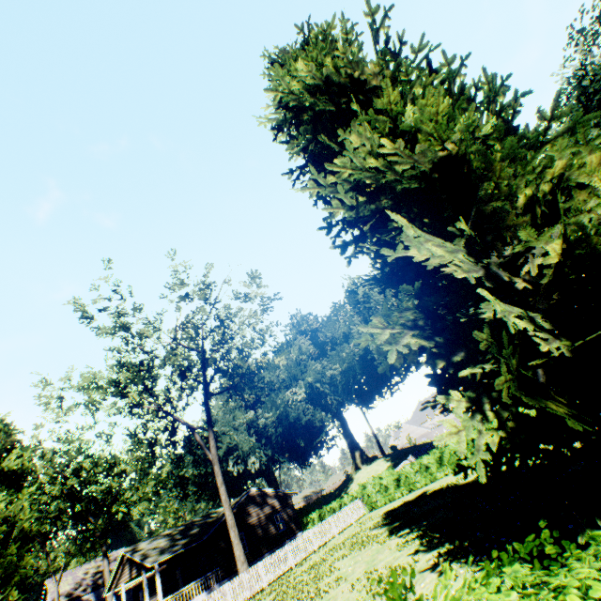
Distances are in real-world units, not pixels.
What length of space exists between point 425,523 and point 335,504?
2972 centimetres

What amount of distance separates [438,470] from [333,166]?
1008 inches

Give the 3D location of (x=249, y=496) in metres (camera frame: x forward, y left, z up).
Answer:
(31.58, 5.38, -20.58)

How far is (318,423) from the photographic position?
42406 millimetres

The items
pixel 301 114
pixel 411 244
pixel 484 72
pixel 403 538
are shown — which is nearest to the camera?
pixel 411 244

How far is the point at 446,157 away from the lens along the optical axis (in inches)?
290

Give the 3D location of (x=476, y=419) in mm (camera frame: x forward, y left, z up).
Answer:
(5906, -3461, -2335)

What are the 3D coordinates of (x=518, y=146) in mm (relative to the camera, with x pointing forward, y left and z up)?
(6965, -5060, 3580)

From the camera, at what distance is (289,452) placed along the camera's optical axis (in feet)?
138

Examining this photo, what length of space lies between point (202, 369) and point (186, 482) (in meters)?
31.1

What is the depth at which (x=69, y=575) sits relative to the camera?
48906 millimetres

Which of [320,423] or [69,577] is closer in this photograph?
[320,423]

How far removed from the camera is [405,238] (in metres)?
6.48

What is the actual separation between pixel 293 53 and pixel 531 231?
13754mm

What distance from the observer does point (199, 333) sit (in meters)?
24.4

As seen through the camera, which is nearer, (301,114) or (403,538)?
(301,114)

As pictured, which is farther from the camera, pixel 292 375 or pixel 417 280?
pixel 292 375

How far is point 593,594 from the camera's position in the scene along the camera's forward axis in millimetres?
1094

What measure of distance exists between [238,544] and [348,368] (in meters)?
30.0

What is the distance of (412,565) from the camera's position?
30.4 feet

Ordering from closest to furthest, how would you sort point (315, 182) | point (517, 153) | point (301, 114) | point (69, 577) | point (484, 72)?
point (517, 153), point (484, 72), point (301, 114), point (315, 182), point (69, 577)

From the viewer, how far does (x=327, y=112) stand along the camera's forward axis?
11070mm

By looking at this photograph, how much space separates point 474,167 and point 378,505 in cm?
3005
